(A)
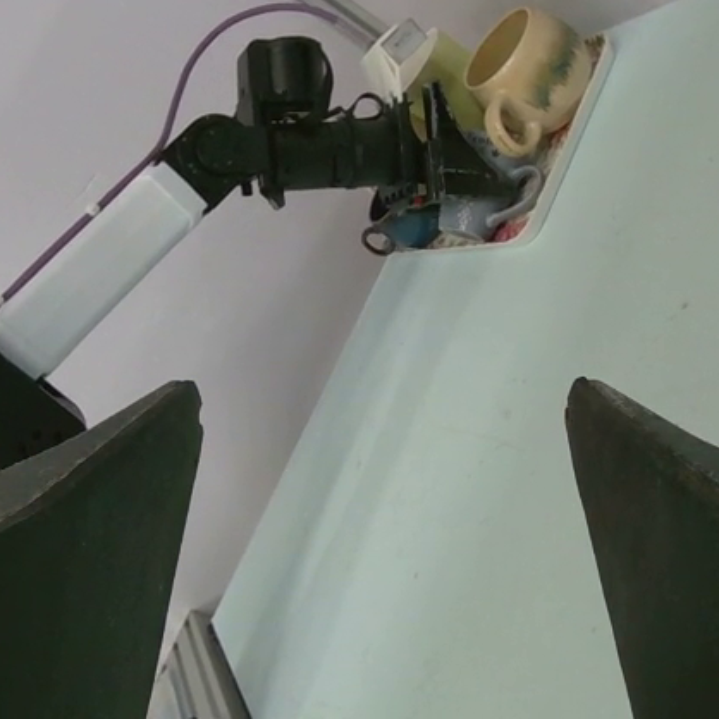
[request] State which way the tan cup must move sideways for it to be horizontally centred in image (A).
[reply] Left.
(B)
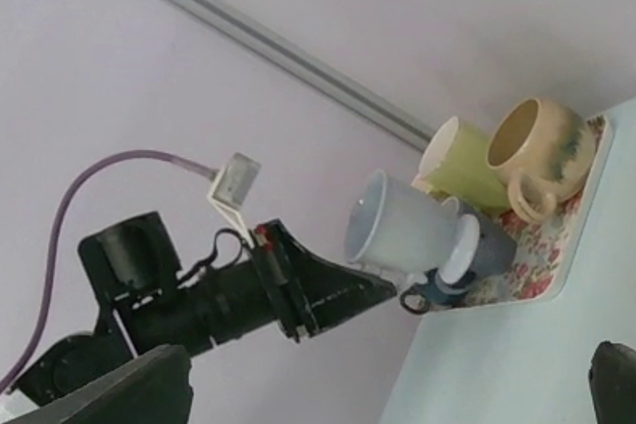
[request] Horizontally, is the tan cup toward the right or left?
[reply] Right.
